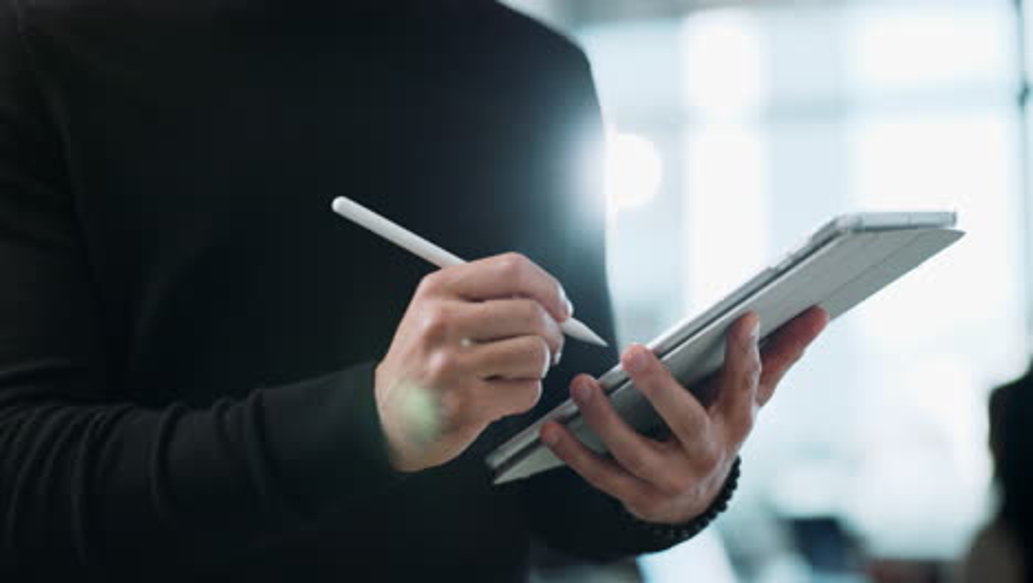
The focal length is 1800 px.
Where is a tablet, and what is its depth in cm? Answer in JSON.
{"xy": [773, 297], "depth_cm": 91.4}
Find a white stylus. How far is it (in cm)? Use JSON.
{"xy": [433, 252], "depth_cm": 88.8}
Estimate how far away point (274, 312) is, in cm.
103.4
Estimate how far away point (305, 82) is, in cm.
107.7
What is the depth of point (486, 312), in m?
0.819
